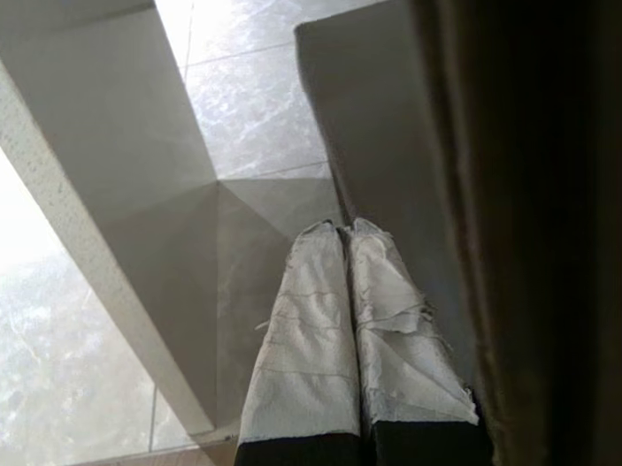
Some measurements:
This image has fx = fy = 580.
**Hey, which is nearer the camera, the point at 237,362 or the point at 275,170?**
point at 237,362

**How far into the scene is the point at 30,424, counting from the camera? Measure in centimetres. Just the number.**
87.1

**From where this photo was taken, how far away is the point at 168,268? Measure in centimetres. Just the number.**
75.2

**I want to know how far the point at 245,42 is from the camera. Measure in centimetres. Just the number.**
150.8

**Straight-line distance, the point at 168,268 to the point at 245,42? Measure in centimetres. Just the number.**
93.1

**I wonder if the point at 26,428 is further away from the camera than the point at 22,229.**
no

